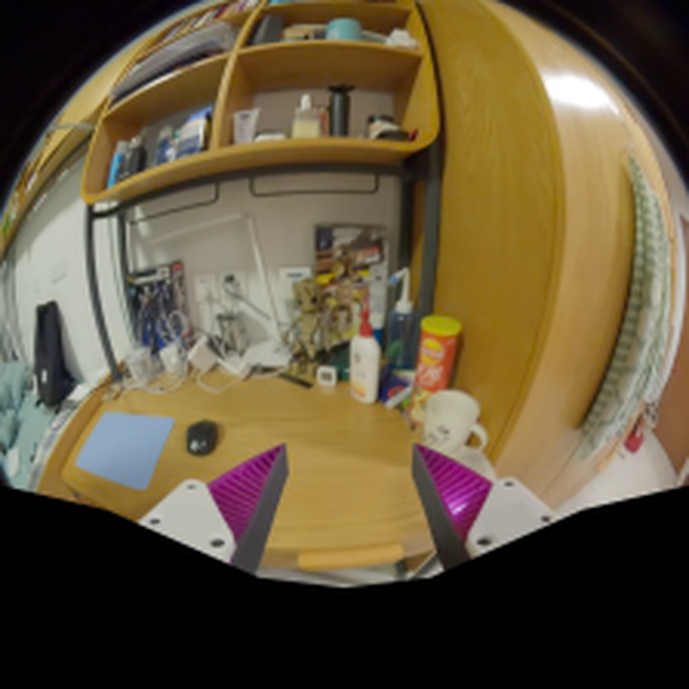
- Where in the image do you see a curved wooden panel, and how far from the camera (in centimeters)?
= (509, 216), 31 cm
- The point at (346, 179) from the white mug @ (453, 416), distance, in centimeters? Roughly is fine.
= 64
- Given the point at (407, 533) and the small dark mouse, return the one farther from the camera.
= small dark mouse
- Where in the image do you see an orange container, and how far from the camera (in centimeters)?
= (441, 352), 44 cm
